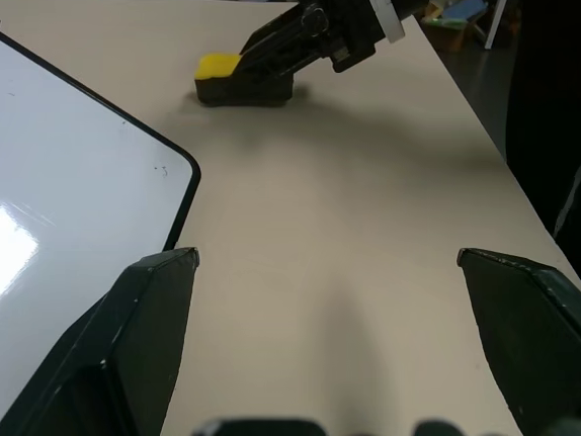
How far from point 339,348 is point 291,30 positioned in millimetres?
196

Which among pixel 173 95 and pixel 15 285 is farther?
pixel 173 95

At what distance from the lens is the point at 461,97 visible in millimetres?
372

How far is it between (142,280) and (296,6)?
24.6 cm

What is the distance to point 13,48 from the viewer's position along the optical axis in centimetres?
18.4

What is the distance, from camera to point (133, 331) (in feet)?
0.21

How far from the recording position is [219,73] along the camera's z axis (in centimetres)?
29.8

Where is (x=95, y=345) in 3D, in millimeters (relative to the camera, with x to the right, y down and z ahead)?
(-30, 20, 61)

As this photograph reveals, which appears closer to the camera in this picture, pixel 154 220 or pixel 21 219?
pixel 21 219

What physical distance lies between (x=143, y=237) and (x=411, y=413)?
126mm

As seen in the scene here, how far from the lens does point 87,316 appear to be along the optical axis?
0.07m

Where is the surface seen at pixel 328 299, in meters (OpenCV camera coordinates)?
(0.018, 0.038, 0.185)

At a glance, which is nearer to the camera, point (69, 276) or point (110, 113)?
point (69, 276)

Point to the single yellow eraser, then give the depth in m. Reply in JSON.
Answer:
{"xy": [219, 66], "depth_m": 0.304}

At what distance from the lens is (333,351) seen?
164 mm

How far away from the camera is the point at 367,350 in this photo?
0.538 ft

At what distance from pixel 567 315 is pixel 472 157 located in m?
0.24

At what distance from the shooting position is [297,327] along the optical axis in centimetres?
17.2
